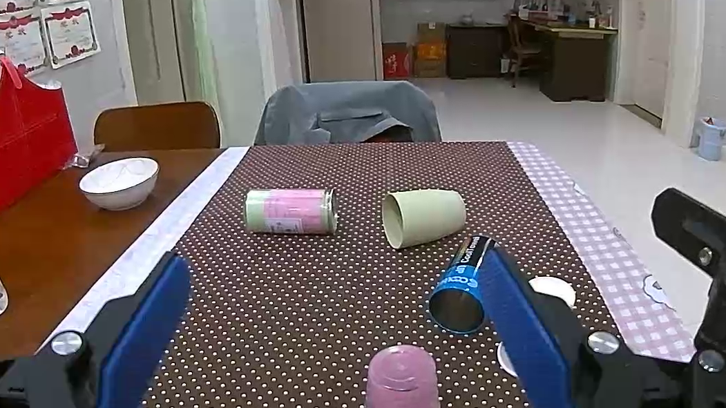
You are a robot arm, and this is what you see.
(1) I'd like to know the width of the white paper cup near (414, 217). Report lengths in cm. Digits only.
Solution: 7.1
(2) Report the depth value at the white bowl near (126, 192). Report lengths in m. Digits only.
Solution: 0.710
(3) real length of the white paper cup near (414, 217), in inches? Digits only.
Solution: 4.8
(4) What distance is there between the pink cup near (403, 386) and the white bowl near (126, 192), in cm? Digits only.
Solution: 60.8
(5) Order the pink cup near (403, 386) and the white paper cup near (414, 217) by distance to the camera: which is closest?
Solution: pink cup
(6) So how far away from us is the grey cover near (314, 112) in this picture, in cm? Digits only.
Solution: 121.4
